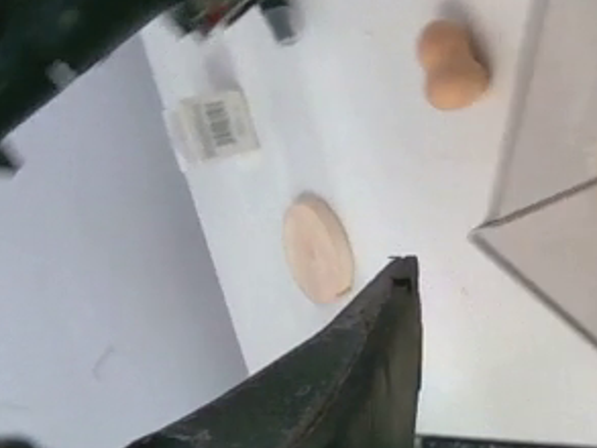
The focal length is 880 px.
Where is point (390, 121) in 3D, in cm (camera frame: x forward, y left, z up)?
(61.8, -6.5, 7.2)

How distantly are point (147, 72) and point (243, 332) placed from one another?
311 millimetres

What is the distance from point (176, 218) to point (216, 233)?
9.9 cm

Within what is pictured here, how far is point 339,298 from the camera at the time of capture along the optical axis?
2.457 ft

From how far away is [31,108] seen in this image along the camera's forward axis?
0.42m

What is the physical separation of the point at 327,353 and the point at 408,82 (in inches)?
19.67

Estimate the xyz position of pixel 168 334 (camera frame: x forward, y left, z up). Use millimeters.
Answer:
(1007, 130, -117)

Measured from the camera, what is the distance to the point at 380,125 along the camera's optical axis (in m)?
0.63

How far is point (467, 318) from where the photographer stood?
1.980 ft

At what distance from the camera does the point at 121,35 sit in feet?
1.36

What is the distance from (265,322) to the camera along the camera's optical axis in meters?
0.90

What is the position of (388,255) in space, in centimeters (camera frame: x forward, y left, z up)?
(66.9, -6.9, -2.4)

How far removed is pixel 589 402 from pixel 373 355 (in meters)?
0.46

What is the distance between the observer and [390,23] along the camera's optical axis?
1.926 ft

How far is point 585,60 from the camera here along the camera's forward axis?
44.3cm

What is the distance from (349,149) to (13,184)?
0.42m

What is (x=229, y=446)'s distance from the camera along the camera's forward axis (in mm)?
78
